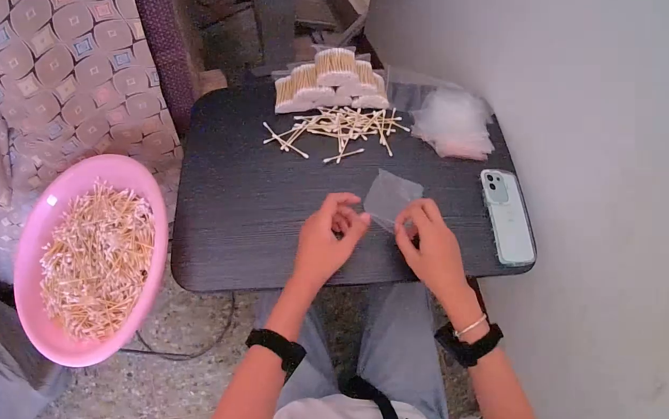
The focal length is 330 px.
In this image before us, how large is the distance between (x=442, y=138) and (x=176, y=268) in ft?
1.57

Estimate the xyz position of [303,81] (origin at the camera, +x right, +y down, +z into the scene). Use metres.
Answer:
(-0.050, -0.213, 0.511)

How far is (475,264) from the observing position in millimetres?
449

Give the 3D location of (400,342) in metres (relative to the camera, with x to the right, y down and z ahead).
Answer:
(0.123, 0.240, 0.555)

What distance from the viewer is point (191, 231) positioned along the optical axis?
0.47 metres

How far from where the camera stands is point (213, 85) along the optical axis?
629 mm

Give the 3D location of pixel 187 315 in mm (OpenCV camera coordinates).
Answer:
(-437, 296, 858)

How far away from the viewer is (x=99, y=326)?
1.278ft

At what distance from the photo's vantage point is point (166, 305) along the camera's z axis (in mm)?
867

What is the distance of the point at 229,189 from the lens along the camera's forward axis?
19.46 inches

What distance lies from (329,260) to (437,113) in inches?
13.92

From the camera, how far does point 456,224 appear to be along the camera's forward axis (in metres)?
0.48

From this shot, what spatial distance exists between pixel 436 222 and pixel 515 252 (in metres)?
0.17

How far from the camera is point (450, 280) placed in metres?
0.38

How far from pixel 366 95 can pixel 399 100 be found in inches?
2.92

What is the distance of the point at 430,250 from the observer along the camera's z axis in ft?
1.29
